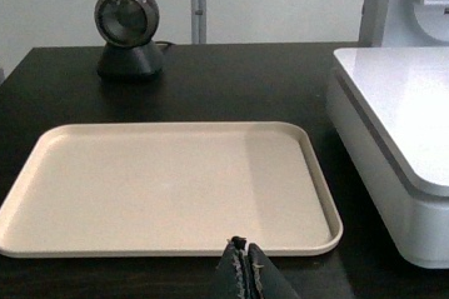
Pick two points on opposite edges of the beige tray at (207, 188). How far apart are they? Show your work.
Real size ≈ 30.1 cm
Edges: (10, 191), (326, 187)
Apparent size = √((326 − 10)² + (191 − 187)²) = 316 px
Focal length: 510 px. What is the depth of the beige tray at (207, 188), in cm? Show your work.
Distance from the camera = focal length × real size / apparent size = 510 × 30.1 / 316 = 48.6 cm
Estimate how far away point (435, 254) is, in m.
0.366
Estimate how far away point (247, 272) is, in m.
0.088
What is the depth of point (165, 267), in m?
0.409
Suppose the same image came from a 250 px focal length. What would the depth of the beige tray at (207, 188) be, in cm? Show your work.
Distance from the camera = focal length × real size / apparent size = 250 × 30.1 / 316 = 23.8 cm
